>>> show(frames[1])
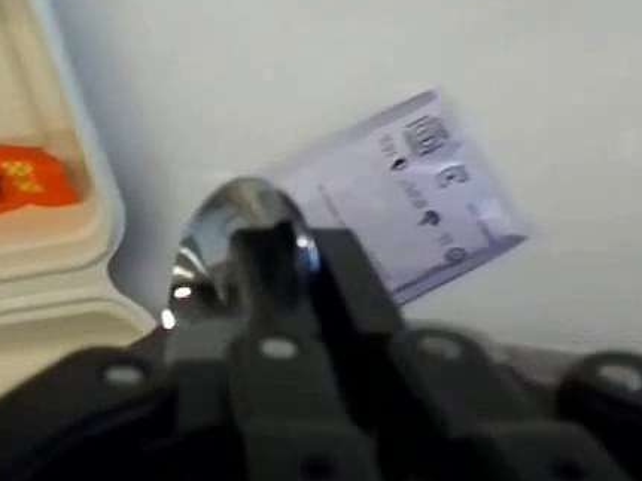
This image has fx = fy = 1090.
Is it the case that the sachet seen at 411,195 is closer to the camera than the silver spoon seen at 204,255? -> No
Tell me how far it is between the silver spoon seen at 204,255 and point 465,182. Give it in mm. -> Approx. 202 mm
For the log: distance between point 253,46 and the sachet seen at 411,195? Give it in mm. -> Approx. 71 mm
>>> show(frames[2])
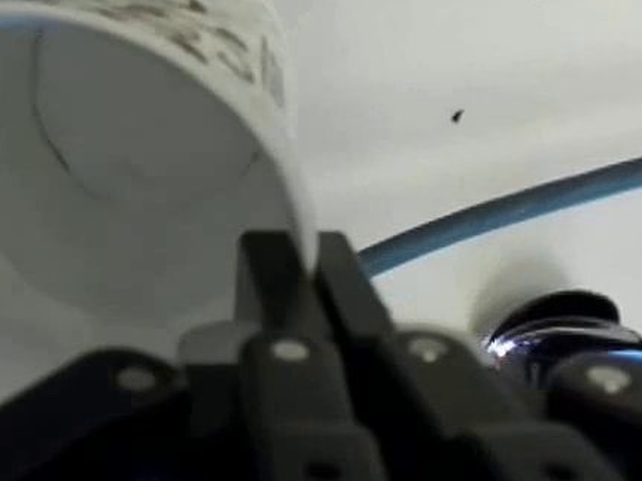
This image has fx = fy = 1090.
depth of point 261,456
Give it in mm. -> Approx. 102 mm
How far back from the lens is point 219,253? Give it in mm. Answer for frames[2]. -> Approx. 242 mm
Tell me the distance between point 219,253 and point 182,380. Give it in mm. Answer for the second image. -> Approx. 122 mm
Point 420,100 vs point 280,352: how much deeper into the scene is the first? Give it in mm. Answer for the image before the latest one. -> Approx. 230 mm
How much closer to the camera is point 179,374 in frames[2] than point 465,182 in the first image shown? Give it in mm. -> 244 mm
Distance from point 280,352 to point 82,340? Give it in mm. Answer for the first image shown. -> Approx. 291 mm
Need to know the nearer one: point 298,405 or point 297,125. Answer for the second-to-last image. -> Point 298,405
